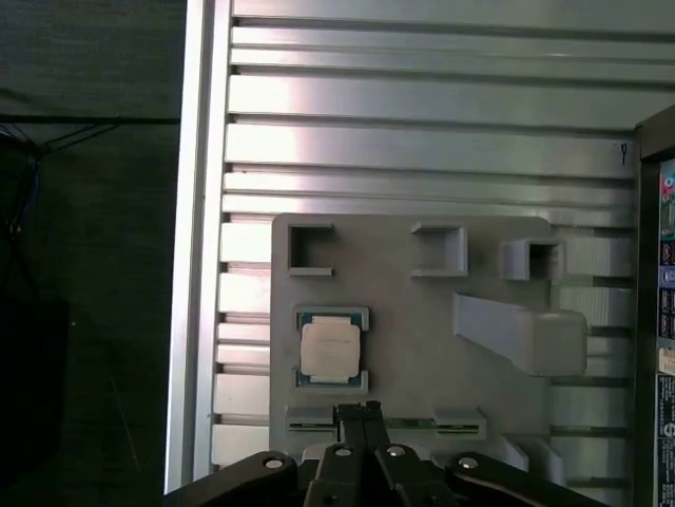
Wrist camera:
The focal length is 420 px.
pixel of the green memory stick:
(314, 426)
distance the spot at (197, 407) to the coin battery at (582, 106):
Not in this picture.
cpu in view:
Yes.
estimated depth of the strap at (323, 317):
No strap in this image.
camera-to-spot at (370, 125) distance:
337 millimetres.
